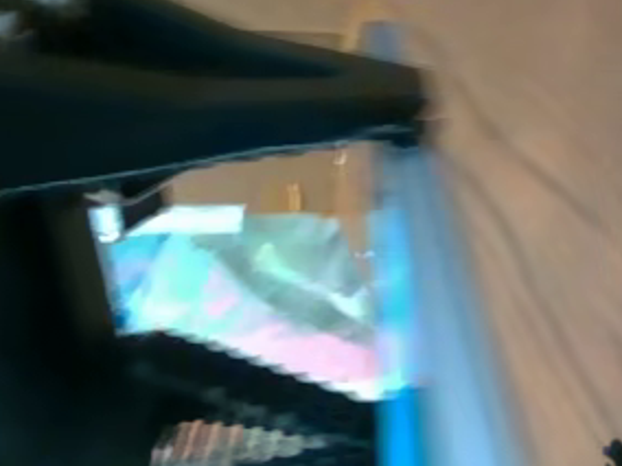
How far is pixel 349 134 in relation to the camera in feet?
0.323

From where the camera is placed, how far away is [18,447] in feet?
0.437

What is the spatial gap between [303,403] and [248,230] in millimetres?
686

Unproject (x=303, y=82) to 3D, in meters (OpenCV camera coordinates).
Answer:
(-0.001, -0.021, 0.099)

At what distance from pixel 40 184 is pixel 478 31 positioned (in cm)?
40.2

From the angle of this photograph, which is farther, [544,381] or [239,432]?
[544,381]

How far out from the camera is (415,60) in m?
0.558

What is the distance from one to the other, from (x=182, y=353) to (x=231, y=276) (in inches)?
27.63

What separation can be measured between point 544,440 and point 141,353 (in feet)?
0.901

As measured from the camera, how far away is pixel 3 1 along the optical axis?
0.107 meters

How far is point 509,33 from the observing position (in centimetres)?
41.1

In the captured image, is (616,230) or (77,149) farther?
(616,230)

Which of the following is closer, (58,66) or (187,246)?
(58,66)

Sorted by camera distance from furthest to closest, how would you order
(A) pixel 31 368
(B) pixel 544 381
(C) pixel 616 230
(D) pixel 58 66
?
(B) pixel 544 381 → (C) pixel 616 230 → (A) pixel 31 368 → (D) pixel 58 66

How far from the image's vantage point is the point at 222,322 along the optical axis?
913 mm

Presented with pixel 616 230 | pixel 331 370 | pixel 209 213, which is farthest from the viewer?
pixel 331 370

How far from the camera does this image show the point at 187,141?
0.093 m

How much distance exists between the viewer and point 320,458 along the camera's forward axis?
14.2 cm

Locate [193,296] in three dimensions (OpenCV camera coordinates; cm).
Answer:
(-14.5, 7.9, 87.9)

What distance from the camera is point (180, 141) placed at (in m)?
0.092

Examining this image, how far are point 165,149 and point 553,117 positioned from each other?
0.311 meters

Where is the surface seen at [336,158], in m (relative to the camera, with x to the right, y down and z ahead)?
(0.028, -0.082, 0.792)

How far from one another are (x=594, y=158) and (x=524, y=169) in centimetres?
6.5
